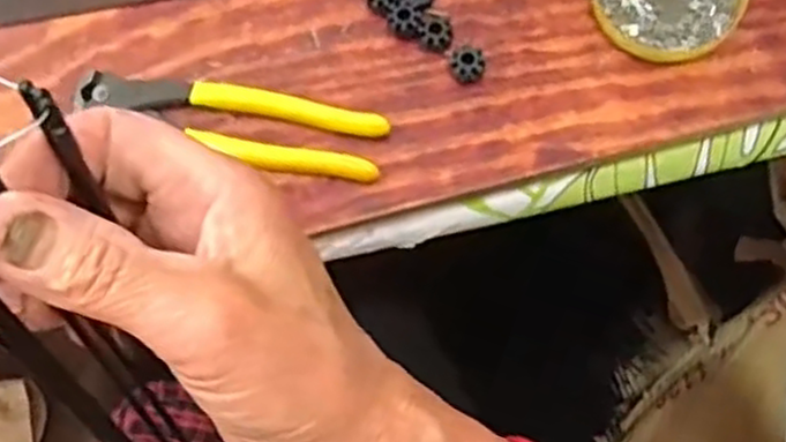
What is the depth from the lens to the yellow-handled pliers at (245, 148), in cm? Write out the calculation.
Opposite edges: (73, 98), (378, 168)
Actual size across the line of sight ≈ 16.7 cm
Apparent size = √((378 − 73)² + (168 − 98)²) = 313 px
Focal length ≈ 830 px
Depth = focal length × actual size / apparent size = 830 × 16.7 / 313 = 44.3 cm
